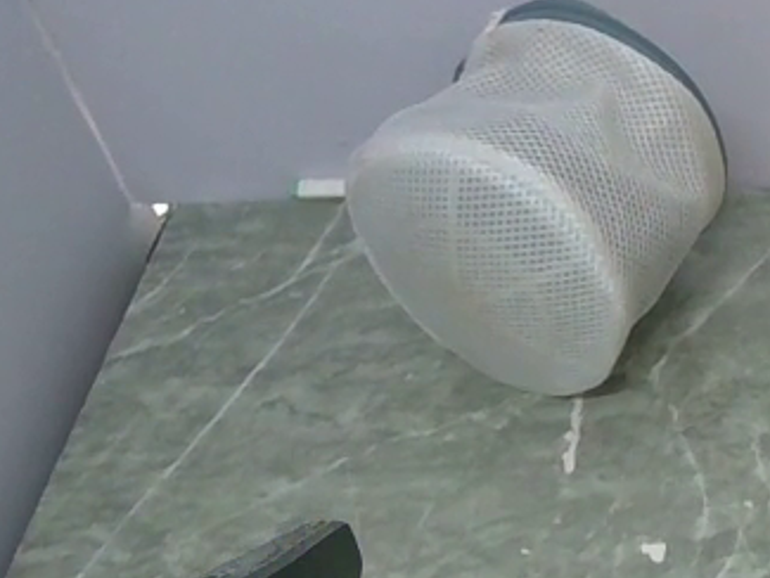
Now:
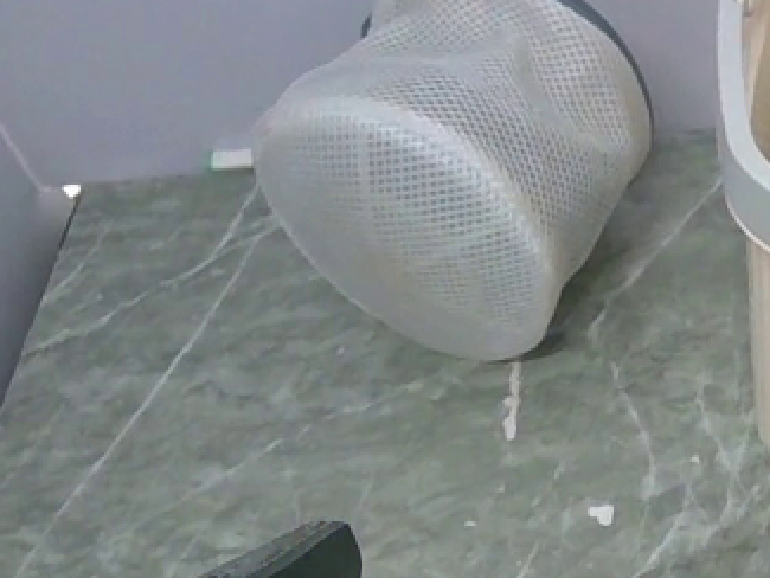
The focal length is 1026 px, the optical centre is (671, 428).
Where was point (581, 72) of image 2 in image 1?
[663, 124]
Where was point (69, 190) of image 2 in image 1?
[159, 208]
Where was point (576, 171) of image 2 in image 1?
[654, 218]
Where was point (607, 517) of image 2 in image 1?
[659, 555]
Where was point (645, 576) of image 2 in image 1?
out of view
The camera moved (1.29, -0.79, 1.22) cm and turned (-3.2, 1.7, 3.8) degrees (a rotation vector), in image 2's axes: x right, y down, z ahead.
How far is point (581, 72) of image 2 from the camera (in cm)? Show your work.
Match in image 1: (663, 124)
Lens distortion: small
Corrected for the turn = (663, 124) rotated by (3.2, -1.7, -3.8) degrees = (610, 63)
Disparity in x = 610 − 581 = 29 px
Pixels from centre = 610 − 671 = -61 px
Depth = (focal length × move right − pixels from centre × move ahead) / disparity = (1026 × 1.29 − (-61) × 1.22) / 29 = (1323.54 − (-74.42)) / 29 = 1397.96 / 29 = 48.2 cm
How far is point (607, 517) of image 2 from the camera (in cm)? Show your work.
Match in image 1: (659, 555)
Lens distortion: small
Corrected for the turn = (659, 555) rotated by (3.2, -1.7, -3.8) degrees = (635, 499)
Disparity in x = 635 − 607 = 28 px
Pixels from centre = 635 − 671 = -36 px
Depth = (focal length × move right − pixels from centre × move ahead) / disparity = (1026 × 1.29 − (-36) × 1.22) / 28 = (1323.54 − (-43.92)) / 28 = 1367.46 / 28 = 48.8 cm
